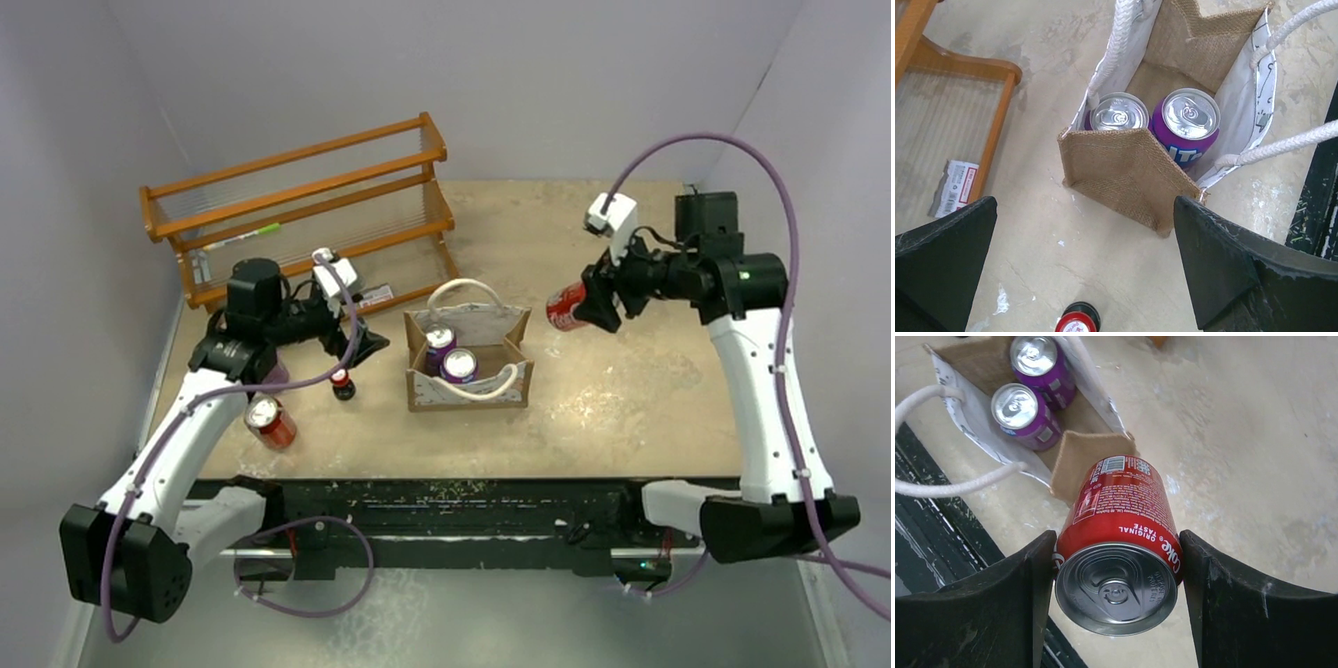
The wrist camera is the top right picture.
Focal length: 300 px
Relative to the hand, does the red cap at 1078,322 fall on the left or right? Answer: left
